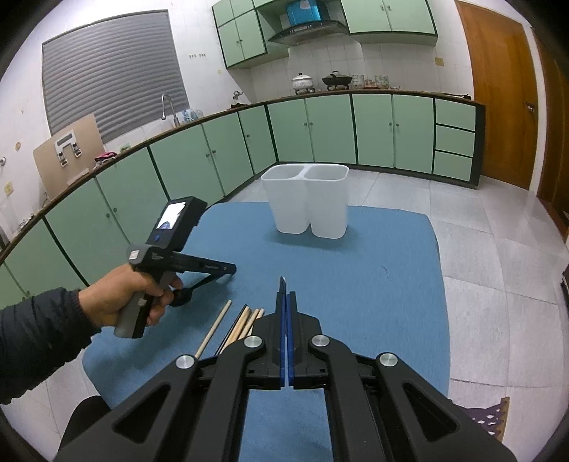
Relative to the camera, is point x=468, y=207 farther off than point x=157, y=352? Answer yes or no.
yes
Does the camera see point x=197, y=253 from a shorter distance than point x=312, y=259? Answer yes or no.
no
What's the as-the-crow-flies distance from point x=312, y=259 to point x=197, y=253 (mm)?
approximately 253 millimetres
Of point x=156, y=136 and point x=355, y=256, which has the smaller depth?
point x=355, y=256
I'd like to know the distance between point x=424, y=151 and point x=156, y=136. Use mm.
approximately 2130 millimetres
Judge whether point x=424, y=151 lies more than 700 millimetres away from the camera. Answer yes or no.
yes
How far does point x=355, y=256 sit from point x=468, y=207 (mm)?
approximately 1518 millimetres
